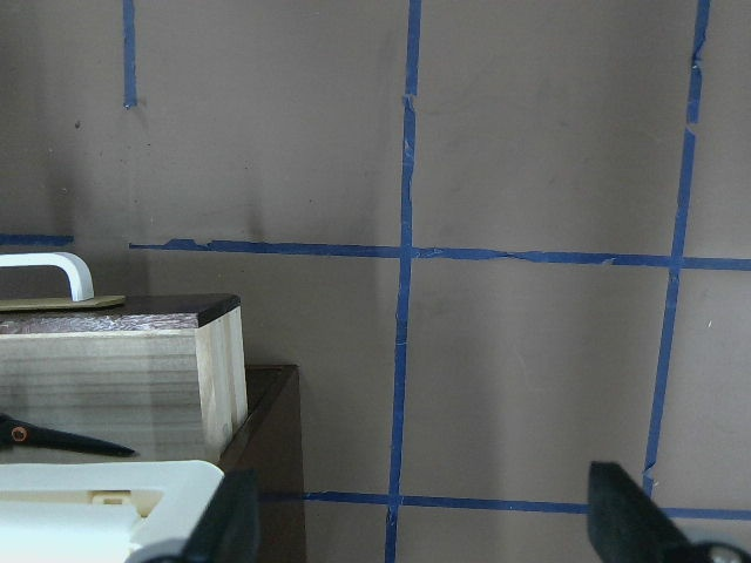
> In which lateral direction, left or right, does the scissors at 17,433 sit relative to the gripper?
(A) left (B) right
(A)
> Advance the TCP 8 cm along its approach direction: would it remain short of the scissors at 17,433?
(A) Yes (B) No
(A)
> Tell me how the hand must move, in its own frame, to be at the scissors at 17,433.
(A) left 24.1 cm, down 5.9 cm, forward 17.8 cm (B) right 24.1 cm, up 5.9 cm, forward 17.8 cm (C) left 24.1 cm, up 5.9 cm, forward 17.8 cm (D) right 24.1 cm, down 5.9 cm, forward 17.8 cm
(A)
